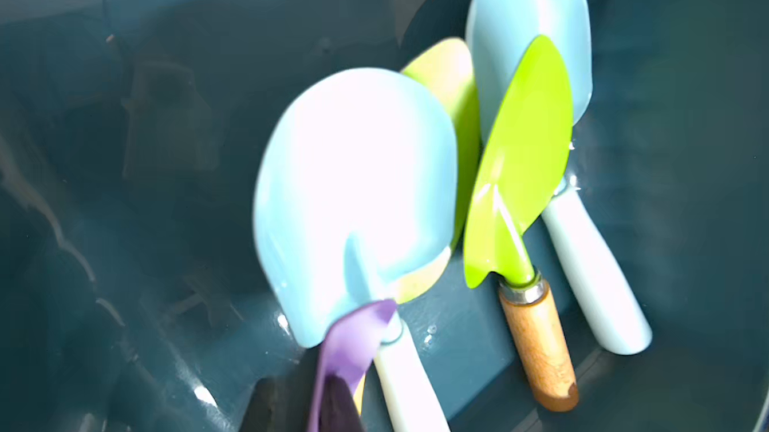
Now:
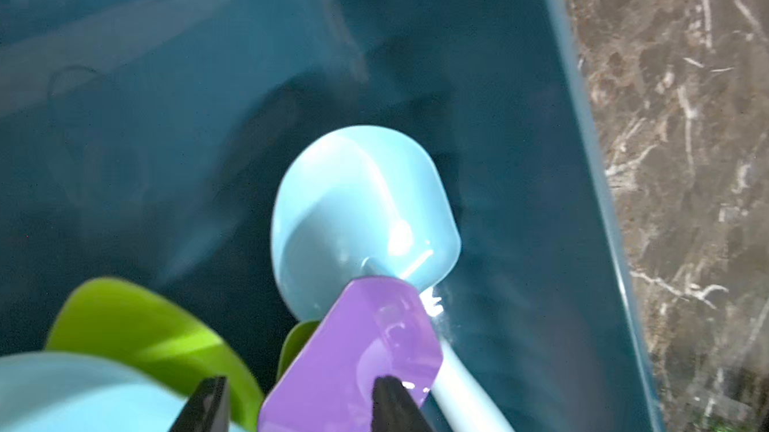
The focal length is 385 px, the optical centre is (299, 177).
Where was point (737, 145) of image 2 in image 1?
out of view
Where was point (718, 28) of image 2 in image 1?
out of view
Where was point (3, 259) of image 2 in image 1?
[275, 7]
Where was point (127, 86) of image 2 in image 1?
out of view
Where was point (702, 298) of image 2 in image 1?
out of view
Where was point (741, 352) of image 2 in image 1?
out of view
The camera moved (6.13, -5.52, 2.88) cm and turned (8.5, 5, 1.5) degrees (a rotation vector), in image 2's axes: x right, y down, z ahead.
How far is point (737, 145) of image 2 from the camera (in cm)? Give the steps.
Match in image 1: out of view, so can't triangulate
Depth ≈ 33.3 cm
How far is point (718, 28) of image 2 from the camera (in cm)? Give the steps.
Match in image 1: out of view, so can't triangulate
Depth ≈ 30.4 cm
